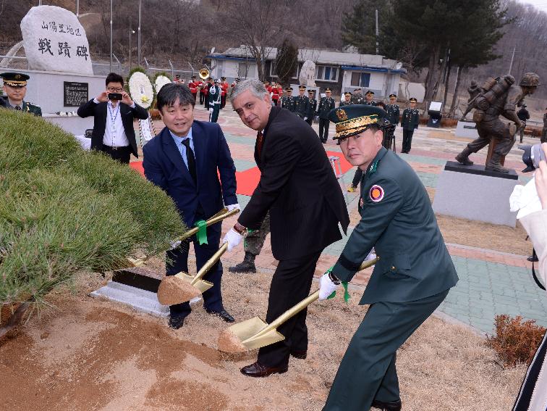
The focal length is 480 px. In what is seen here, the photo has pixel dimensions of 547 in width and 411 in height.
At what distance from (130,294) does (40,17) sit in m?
9.09

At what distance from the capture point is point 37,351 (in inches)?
119

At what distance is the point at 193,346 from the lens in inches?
136

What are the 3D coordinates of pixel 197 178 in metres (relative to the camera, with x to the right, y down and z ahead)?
(-0.57, -0.20, 3.56)

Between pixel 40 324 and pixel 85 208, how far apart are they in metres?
1.89

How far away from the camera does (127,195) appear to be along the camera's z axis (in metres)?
2.49

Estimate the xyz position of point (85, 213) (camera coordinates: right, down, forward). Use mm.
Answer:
(-748, 32, 1886)

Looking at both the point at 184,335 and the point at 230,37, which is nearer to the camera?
the point at 184,335

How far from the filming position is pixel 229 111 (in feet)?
84.8

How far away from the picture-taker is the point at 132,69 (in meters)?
16.2

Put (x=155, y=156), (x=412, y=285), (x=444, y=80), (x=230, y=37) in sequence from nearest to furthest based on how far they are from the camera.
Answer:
(x=412, y=285) → (x=155, y=156) → (x=444, y=80) → (x=230, y=37)

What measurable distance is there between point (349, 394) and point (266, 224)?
9.11 feet

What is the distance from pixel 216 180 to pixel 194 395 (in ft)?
5.16

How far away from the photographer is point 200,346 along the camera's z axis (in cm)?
346

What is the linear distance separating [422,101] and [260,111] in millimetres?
43626

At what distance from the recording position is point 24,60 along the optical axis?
23299mm

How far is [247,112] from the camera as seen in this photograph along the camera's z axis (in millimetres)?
3020

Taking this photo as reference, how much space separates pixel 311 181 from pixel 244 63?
45929mm

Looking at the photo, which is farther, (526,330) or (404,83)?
(404,83)

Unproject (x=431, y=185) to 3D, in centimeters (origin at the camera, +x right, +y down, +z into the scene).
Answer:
(356, -44, 1075)

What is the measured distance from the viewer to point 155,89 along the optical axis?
61.7 feet

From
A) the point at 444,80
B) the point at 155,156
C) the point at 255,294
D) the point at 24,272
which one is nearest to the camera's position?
the point at 24,272
